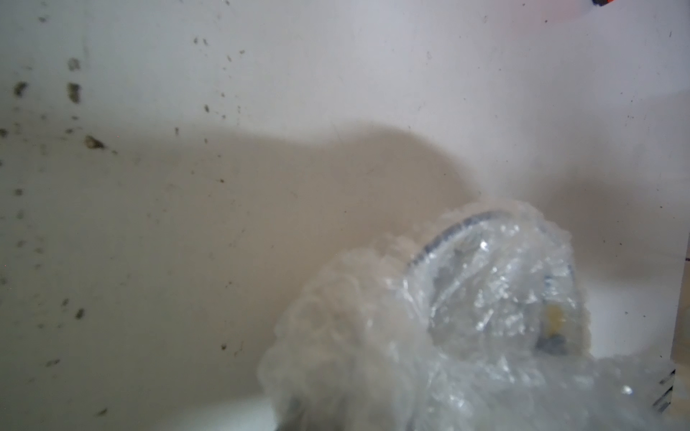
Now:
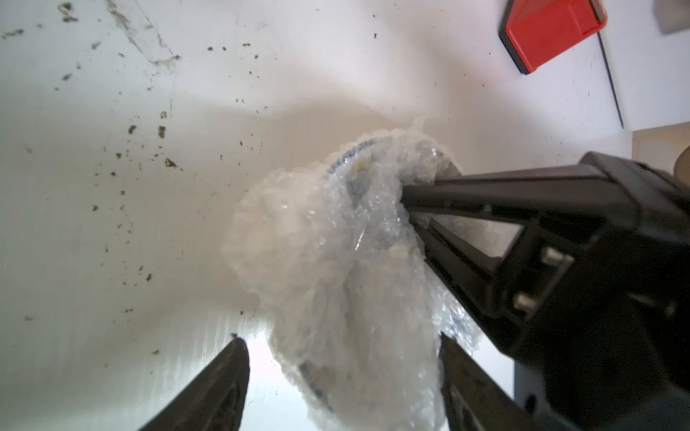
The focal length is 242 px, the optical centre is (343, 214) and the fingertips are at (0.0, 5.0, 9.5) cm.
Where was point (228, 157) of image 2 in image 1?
[188, 130]
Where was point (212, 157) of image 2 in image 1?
[162, 130]
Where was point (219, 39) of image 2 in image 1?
out of view
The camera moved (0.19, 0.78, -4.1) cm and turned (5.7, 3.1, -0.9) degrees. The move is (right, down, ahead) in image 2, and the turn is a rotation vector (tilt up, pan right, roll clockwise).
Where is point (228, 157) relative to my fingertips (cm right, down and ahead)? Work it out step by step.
In image 1: (188, 130)
Lens distortion: small
Corrected for the turn = (188, 130) rotated by (-5.7, -3.1, 0.9) degrees = (175, 151)
Disparity in x = 175 − 228 = -53 px
Pixels from centre = 175 − 343 = -168 px
Depth = (focal length × move right − pixels from centre × move ahead) ÷ disparity = (242 × 0.19 − (-168) × (-4.1)) ÷ (-53) = (45.98 − 688.8) ÷ (-53) = -642.82 ÷ (-53) = 12.1 cm
Right of the camera ≈ -5.7 cm
Down from the camera ≈ -2.7 cm
Offset = (right, down, depth) − fingertips = (-5.7, -2.7, 12.1) − (0.0, 5.0, 9.5) = (-5.7, -7.7, 2.6) cm
Between the fingers? no
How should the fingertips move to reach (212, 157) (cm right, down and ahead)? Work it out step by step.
In image 1: (162, 130)
Lens distortion: small
Corrected for the turn = (162, 130) rotated by (-5.7, -3.1, 0.9) degrees = (148, 150)
Disparity in x = 148 − 212 = -64 px
Pixels from centre = 148 − 343 = -195 px
Depth = (focal length × move right − pixels from centre × move ahead) ÷ disparity = (242 × 0.19 − (-195) × (-4.1)) ÷ (-64) = (45.98 − 799.5) ÷ (-64) = -753.52 ÷ (-64) = 11.8 cm
Right of the camera ≈ -6.4 cm
Down from the camera ≈ -2.6 cm
Offset = (right, down, depth) − fingertips = (-6.4, -2.6, 11.8) − (0.0, 5.0, 9.5) = (-6.4, -7.6, 2.3) cm
Between the fingers? no
